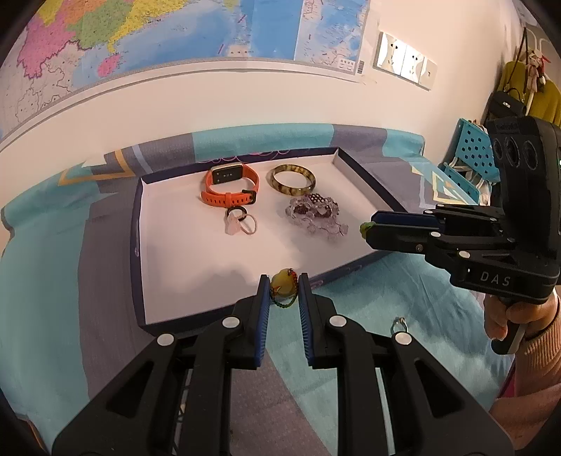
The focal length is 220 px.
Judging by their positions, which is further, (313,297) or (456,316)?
(456,316)

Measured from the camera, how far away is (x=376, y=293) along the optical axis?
19.0 centimetres

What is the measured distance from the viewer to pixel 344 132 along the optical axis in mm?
387

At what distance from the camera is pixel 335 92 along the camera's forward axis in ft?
1.10

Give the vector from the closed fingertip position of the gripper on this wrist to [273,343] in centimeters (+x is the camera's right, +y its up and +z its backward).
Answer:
(-0.7, -5.7, -2.0)

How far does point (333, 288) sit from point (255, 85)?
29.8 centimetres

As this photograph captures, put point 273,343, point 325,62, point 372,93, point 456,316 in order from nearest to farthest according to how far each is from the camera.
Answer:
point 273,343 < point 456,316 < point 325,62 < point 372,93

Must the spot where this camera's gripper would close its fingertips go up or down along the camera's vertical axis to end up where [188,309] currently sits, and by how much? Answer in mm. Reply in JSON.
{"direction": "down", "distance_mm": 34}

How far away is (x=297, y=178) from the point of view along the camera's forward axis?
0.30 metres

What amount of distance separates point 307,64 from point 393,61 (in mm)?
214

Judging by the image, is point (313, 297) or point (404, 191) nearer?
point (313, 297)

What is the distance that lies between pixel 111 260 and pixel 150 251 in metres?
0.05

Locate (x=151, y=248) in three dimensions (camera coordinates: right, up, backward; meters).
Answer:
(-0.130, -0.023, -0.186)

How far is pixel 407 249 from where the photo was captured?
0.404ft

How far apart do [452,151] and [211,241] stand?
0.98m

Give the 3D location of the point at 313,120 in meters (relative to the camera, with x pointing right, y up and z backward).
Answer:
(0.057, 0.195, -0.362)

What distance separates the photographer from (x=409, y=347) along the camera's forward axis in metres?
0.06

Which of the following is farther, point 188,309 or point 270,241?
point 270,241

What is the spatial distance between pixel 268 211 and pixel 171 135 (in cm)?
19.5

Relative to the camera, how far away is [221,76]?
0.806ft

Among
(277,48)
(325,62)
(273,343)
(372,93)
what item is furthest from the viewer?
(372,93)

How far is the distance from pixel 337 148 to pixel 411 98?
327mm

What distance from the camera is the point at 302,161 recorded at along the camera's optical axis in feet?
1.02

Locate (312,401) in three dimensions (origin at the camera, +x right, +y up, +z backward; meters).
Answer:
(0.022, -0.129, -0.119)

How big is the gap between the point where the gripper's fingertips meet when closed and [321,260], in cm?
8.8

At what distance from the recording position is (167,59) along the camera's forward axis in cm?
19.0

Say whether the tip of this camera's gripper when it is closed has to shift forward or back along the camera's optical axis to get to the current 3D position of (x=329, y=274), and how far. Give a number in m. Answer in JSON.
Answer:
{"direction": "forward", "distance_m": 0.041}
